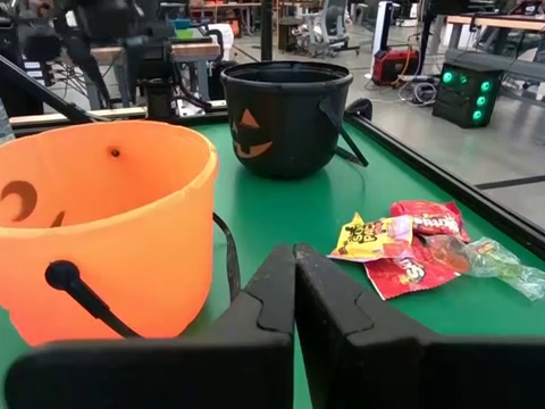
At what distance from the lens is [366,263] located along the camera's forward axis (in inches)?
13.86

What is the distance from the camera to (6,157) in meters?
0.269

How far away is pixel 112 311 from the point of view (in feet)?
0.691

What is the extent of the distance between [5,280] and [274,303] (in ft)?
0.622

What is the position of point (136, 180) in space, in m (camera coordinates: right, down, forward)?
(-0.126, -0.023, 0.333)

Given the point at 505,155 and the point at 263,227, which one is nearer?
the point at 263,227

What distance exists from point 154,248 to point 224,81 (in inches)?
13.21

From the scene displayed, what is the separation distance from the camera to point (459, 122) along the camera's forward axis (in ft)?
11.407

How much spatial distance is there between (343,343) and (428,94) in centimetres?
446.4

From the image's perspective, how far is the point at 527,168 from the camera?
2.667 metres

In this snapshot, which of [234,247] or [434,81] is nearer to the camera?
[234,247]

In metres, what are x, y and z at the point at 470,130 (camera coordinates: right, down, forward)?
(1.770, -0.667, 3.381)

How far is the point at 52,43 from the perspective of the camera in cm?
42.2

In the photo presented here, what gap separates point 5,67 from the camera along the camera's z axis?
1.956 feet

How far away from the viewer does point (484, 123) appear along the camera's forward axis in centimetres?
348.2

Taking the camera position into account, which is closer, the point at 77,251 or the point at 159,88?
the point at 77,251

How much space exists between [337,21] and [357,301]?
6065 mm

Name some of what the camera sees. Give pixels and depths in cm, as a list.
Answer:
- orange bucket (72,216): 32.5 cm
